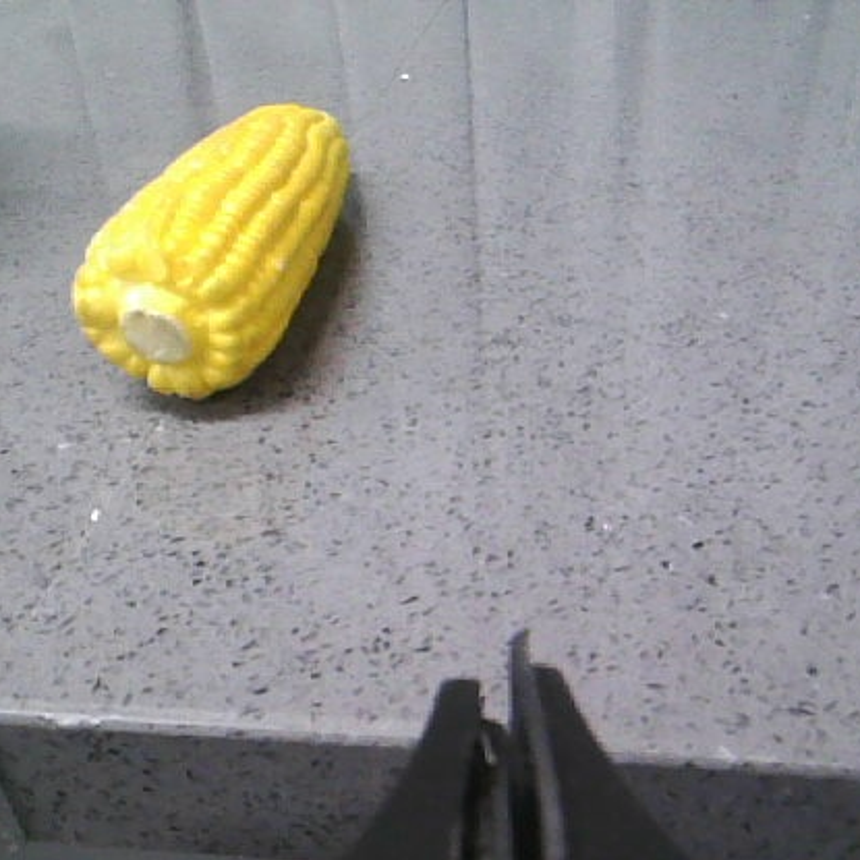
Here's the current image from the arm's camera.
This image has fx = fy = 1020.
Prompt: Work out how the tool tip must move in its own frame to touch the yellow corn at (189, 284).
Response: Left: 75 millimetres, then up: 27 millimetres, then forward: 147 millimetres

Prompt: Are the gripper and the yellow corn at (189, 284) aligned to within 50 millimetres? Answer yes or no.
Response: No

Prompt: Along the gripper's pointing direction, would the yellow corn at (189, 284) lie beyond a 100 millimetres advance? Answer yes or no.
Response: Yes

